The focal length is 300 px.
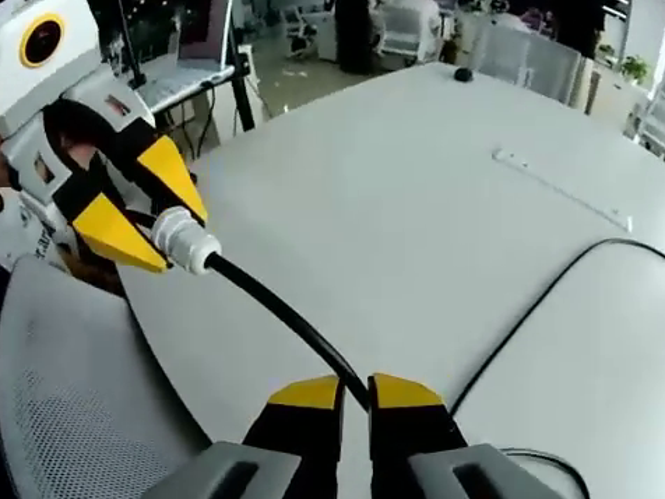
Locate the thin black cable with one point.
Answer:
(281, 304)

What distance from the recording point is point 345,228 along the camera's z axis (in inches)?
14.28

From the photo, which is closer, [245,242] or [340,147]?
[245,242]

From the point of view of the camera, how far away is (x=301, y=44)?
3.32 m

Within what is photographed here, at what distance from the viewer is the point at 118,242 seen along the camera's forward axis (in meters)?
0.10

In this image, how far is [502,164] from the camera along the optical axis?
438mm

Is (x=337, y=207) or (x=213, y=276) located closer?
(x=213, y=276)

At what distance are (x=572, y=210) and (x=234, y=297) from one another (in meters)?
0.50

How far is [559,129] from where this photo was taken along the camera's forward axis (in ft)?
1.77

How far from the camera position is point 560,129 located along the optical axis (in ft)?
1.76

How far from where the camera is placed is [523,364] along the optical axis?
0.22m

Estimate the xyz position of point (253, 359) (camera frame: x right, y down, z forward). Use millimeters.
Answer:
(-75, 105, 259)

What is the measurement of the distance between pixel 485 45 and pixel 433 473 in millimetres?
1321

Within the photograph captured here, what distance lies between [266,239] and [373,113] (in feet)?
1.30

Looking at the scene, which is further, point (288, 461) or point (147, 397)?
point (147, 397)

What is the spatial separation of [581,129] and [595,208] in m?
0.41

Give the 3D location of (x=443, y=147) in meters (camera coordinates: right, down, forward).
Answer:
(0.198, -0.181, 0.480)

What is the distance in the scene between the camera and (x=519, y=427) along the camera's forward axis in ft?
0.61
